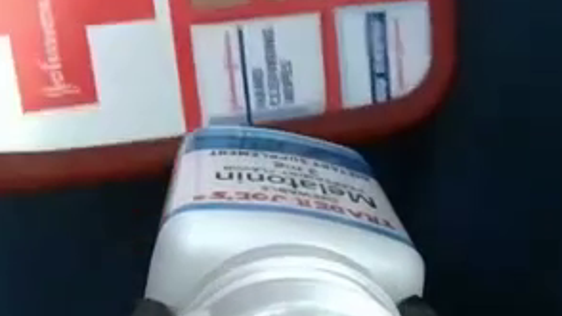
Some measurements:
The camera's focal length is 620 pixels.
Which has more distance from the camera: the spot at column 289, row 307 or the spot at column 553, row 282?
the spot at column 553, row 282

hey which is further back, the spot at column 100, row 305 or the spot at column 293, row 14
the spot at column 100, row 305

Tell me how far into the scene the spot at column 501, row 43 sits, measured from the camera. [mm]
approx. 175mm

